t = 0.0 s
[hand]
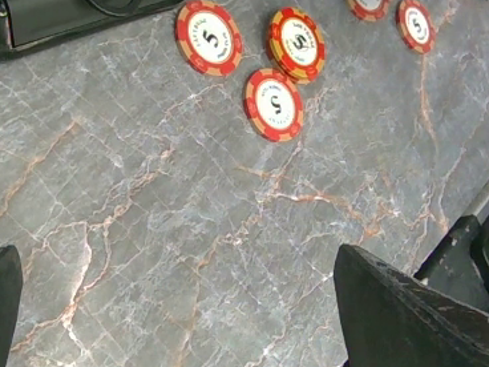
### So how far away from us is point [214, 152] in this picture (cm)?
27.7 cm

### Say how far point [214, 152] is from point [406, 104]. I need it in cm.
16.7 cm

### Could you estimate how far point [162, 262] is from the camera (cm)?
24.6 cm

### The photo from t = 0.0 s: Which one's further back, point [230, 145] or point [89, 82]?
Point [230, 145]

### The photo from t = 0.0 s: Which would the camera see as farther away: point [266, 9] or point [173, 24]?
Point [266, 9]

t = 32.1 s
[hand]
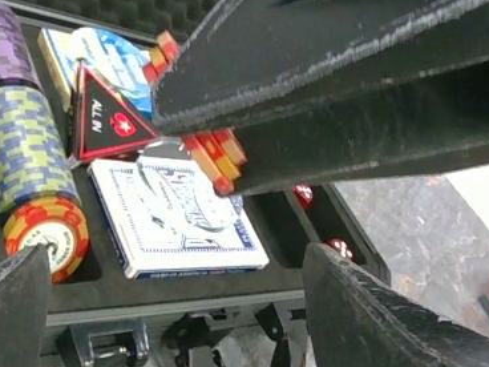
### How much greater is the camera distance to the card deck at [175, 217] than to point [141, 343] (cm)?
4.9 cm

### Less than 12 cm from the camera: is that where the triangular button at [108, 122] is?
No

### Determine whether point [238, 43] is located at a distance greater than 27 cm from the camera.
No

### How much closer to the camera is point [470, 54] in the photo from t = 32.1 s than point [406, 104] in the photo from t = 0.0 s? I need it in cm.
27.4 cm

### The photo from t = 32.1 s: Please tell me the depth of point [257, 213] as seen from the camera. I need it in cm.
39.4 cm

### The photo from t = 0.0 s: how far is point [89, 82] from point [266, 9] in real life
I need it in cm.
12.3 cm

